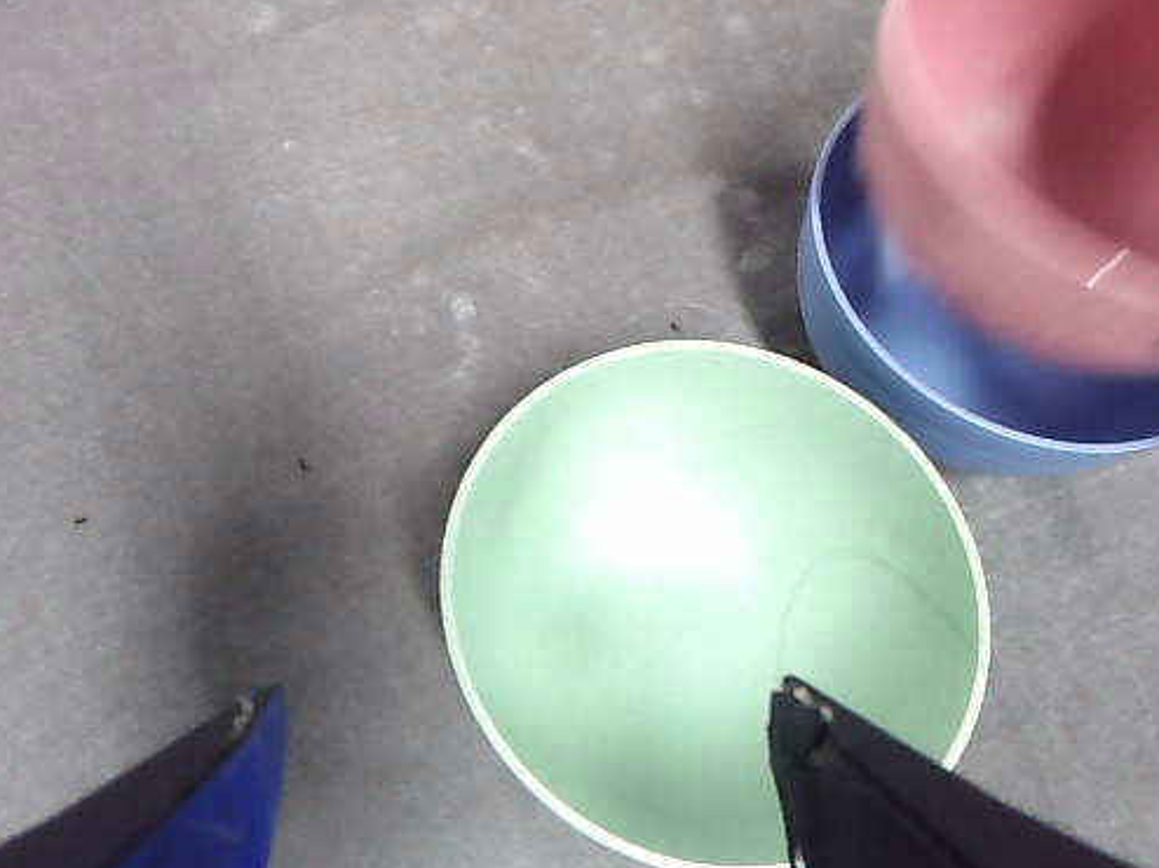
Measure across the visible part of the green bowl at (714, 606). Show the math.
Actual size ≈ 14.8 cm
Edge pixels: (492, 742), (926, 457)
Size in pixels = √((926 − 492)² + (742 − 457)²) = 519 px
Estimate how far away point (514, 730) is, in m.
0.282
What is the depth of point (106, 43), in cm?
43.4
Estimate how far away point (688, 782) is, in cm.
31.5
